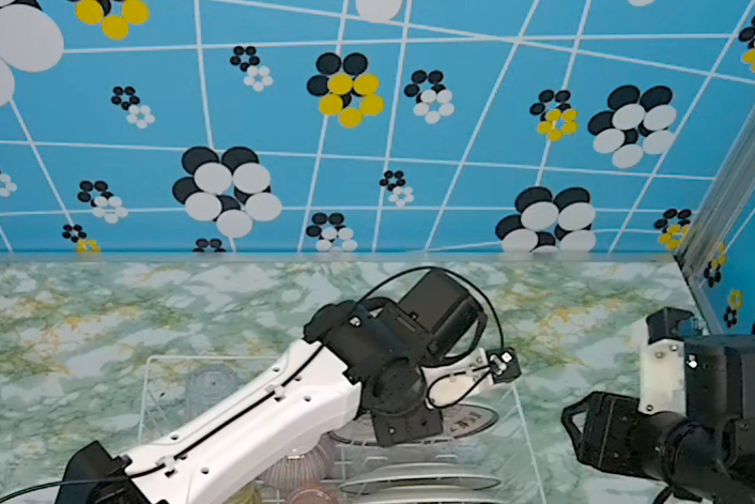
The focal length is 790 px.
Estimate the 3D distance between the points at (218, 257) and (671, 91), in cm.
68.1
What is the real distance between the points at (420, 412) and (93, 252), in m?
0.696
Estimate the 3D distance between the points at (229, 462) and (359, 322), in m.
0.159
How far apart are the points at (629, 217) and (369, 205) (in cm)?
39.8
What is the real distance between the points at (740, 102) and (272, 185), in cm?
64.2
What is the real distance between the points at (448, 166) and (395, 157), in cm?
8.0
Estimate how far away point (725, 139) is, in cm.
109.5
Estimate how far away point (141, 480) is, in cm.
51.6
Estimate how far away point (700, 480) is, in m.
0.583
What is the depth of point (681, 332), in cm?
66.4
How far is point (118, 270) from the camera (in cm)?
121.1
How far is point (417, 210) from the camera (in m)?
1.206
